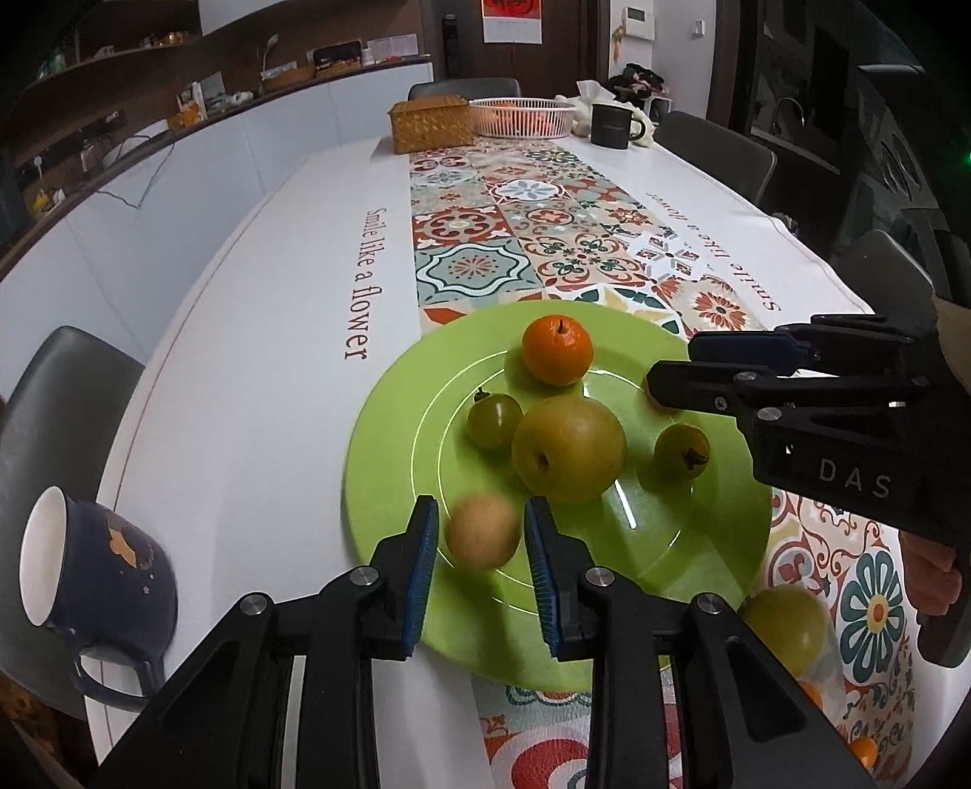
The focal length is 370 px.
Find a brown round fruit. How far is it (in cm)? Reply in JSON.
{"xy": [483, 531], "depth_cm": 13.4}
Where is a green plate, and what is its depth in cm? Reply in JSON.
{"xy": [395, 456], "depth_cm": 17.8}
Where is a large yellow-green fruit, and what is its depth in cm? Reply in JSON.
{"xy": [568, 450], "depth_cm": 14.1}
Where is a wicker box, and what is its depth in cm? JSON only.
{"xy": [431, 125], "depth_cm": 55.2}
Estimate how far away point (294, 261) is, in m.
0.344
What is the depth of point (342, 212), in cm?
41.5
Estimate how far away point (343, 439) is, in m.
0.206
